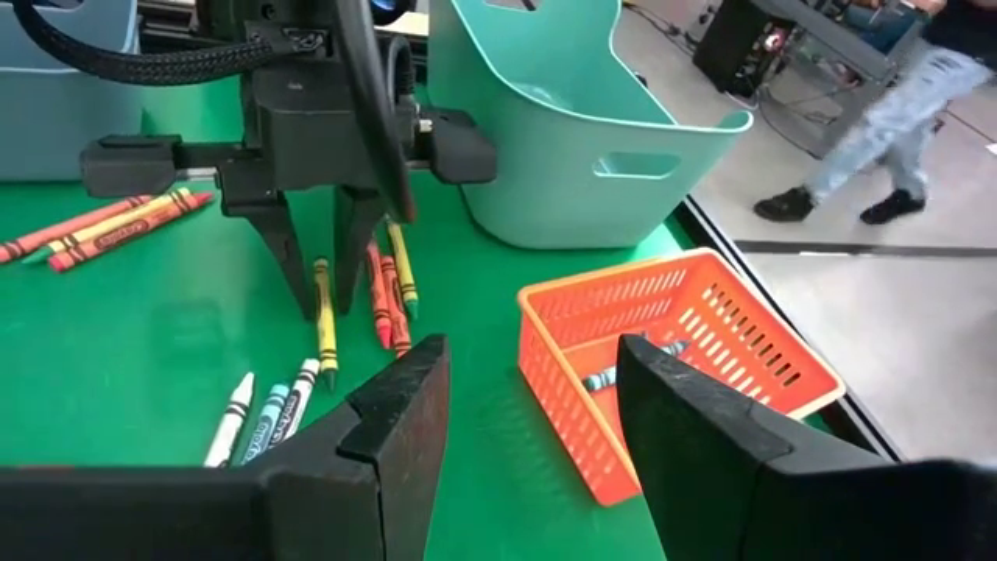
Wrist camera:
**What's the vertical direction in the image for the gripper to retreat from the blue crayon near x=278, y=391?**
Up.

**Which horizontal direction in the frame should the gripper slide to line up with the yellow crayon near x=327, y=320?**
Left.

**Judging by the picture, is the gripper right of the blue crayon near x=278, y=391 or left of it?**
Right.

